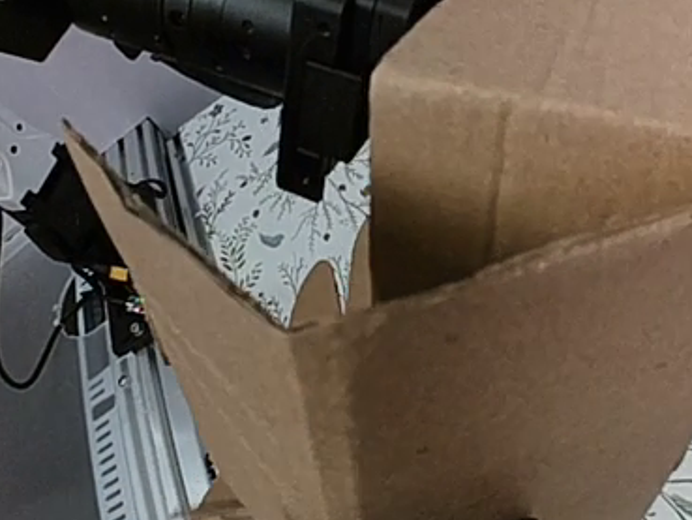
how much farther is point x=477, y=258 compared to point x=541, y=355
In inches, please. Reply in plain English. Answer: 1 inch farther.
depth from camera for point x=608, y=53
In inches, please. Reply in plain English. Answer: Depth: 3 inches.
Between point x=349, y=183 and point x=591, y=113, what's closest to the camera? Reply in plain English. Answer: Point x=591, y=113 is nearer the lens.
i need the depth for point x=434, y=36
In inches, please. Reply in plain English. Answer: Roughly 4 inches from the viewpoint.
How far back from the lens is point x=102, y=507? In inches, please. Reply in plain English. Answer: Approximately 18 inches.
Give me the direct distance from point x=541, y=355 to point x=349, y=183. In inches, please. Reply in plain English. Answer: Around 18 inches, point to point.
